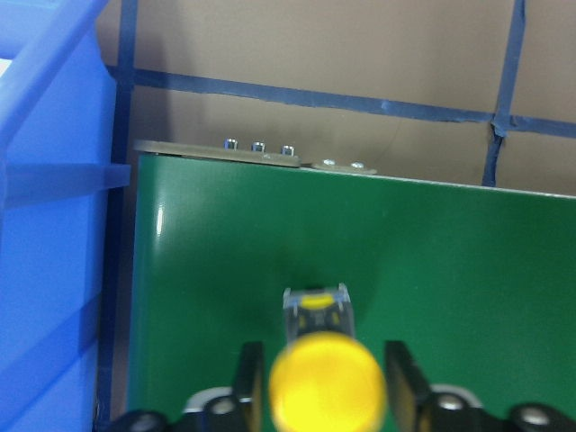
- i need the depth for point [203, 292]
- 205mm
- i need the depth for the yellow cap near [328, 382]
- 148mm
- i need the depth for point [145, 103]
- 260mm
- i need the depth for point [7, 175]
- 141mm
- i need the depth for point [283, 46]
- 262mm
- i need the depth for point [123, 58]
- 256mm
